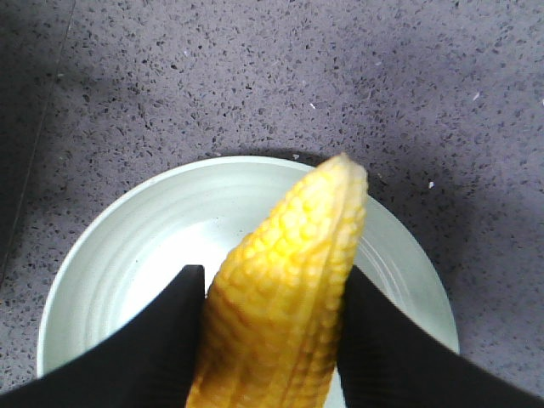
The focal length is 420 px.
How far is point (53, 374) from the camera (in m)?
0.066
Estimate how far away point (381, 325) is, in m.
0.085
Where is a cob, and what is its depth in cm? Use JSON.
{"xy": [273, 310], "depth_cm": 9.7}
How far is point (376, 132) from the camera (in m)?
0.227
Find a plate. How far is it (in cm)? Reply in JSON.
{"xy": [191, 212], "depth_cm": 21.5}
